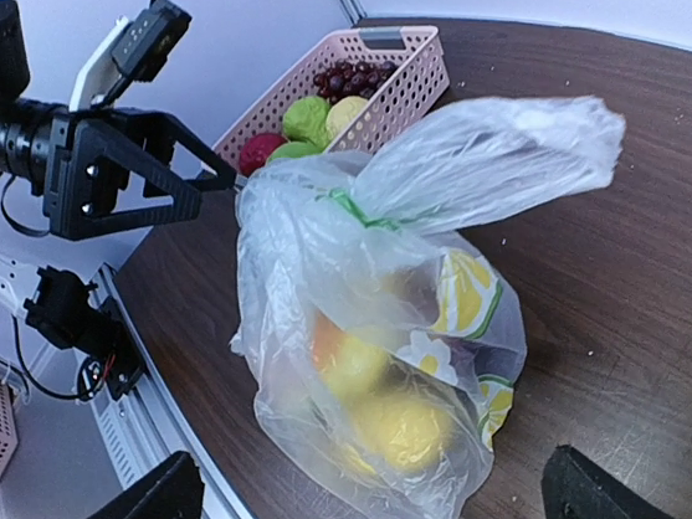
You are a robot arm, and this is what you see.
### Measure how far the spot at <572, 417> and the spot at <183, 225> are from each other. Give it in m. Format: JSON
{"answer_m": 0.580}

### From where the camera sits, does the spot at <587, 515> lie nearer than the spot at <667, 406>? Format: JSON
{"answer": true}

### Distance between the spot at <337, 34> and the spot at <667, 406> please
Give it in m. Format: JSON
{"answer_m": 0.613}

